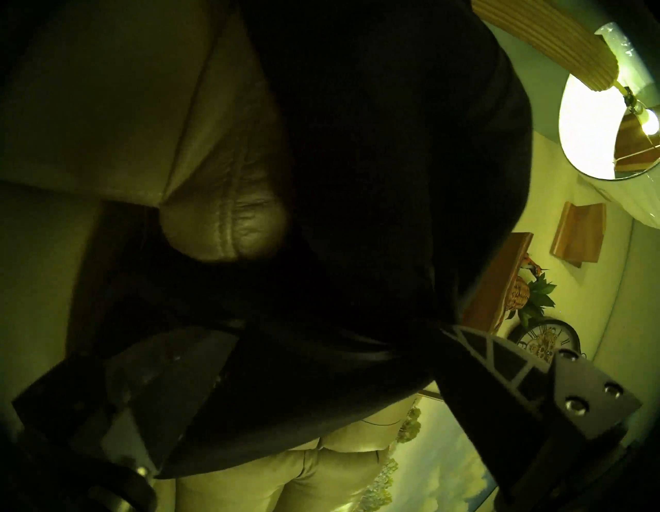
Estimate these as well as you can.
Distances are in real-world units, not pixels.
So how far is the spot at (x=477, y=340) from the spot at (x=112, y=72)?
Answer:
roughly 157mm
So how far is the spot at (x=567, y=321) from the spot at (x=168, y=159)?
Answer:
roughly 1836mm
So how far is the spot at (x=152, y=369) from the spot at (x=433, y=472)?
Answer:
roughly 1768mm
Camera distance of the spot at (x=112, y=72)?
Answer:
roughly 67mm
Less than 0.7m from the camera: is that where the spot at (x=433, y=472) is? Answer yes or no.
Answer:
no
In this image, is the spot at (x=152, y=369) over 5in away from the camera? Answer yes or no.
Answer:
no
